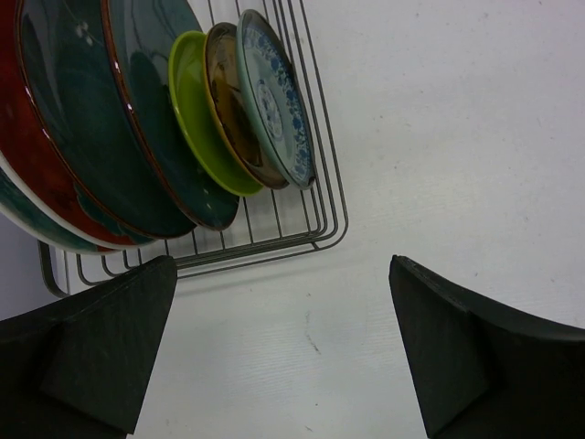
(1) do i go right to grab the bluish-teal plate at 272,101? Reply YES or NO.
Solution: NO
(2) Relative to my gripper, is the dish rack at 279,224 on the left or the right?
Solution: left
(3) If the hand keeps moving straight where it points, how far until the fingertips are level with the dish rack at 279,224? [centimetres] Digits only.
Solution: 15.9
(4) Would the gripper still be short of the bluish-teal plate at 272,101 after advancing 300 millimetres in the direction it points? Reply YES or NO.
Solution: NO
